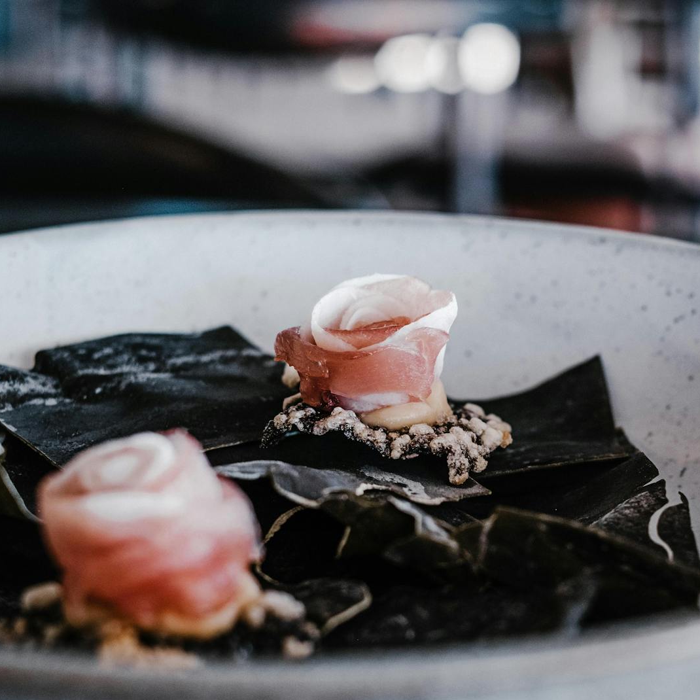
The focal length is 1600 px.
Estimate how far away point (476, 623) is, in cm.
25.0
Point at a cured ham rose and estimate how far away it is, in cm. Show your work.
Pixel: (151, 536)
Edge pixels: (50, 476), (254, 599)
Apparent size = √((254 − 50)² + (599 − 476)²) = 238 px
Actual size ≈ 3.5 cm
Depth = focal length × actual size ÷ apparent size = 1600 × 3.5 ÷ 238 = 23.5 cm
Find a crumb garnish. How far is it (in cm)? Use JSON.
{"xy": [156, 649], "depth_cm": 23.4}
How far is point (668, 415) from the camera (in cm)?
36.1
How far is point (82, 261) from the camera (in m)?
0.381
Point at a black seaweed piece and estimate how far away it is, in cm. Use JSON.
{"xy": [135, 389], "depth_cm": 34.8}
